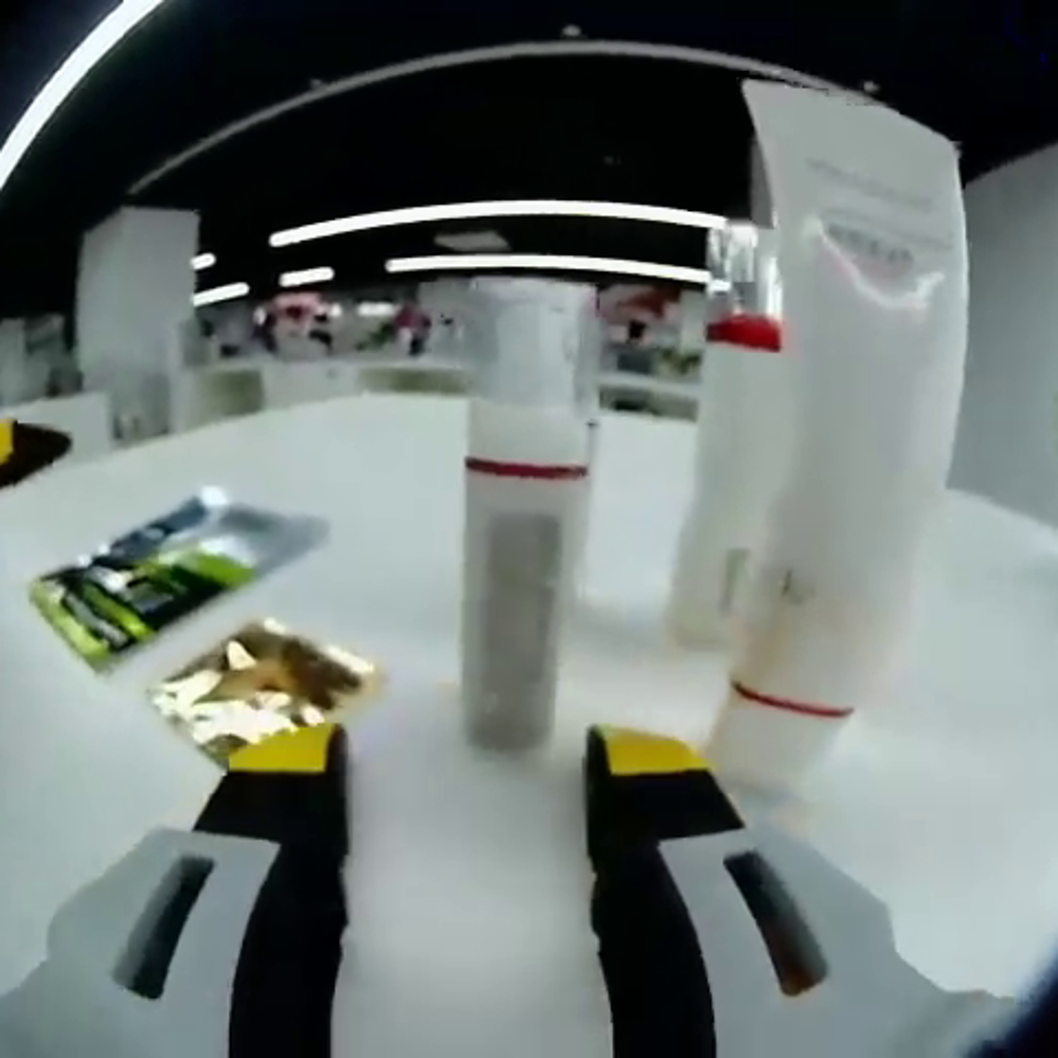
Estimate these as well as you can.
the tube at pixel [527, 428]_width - 26 mm
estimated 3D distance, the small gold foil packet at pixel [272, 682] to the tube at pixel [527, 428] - 125 mm
